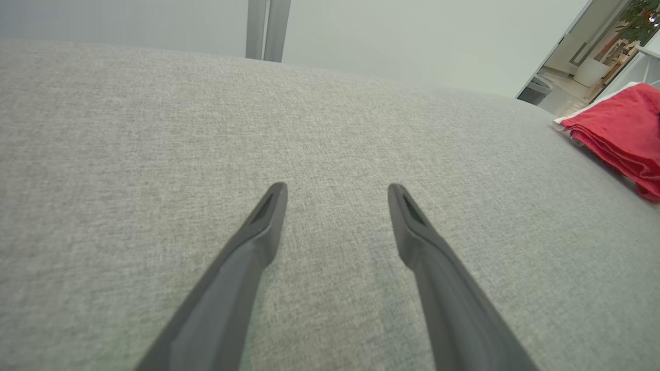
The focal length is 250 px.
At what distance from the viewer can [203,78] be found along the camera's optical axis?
18.5cm

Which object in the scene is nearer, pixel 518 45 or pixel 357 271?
pixel 357 271

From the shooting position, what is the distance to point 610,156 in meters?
0.296

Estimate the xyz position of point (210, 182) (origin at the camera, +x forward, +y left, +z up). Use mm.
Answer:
(114, 55, -2)

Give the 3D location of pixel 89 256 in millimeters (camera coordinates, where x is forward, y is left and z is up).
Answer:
(80, 80, -26)

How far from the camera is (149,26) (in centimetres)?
41.4

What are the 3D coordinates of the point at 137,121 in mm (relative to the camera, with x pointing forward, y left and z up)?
(130, 102, 30)

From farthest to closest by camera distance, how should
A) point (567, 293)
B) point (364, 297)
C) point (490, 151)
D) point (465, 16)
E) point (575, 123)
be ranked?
point (465, 16) > point (575, 123) > point (490, 151) > point (567, 293) > point (364, 297)

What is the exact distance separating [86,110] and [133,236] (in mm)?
89

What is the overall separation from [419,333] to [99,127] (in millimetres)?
172

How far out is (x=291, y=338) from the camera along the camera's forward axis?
0.081 metres

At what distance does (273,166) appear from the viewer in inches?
5.23

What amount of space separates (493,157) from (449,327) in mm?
202

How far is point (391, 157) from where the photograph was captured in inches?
6.65

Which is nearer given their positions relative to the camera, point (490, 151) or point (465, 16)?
point (490, 151)

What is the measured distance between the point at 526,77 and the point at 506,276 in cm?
106.0

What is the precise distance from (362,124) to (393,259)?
0.111 meters

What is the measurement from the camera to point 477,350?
1.93 inches

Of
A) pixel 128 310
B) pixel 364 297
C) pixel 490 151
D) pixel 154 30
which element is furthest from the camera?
pixel 154 30

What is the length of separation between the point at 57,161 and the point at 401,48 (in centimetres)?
68.5

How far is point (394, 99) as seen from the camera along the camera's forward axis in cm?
25.7

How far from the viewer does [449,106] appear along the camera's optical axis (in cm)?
28.6

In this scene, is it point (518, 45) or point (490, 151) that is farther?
point (518, 45)
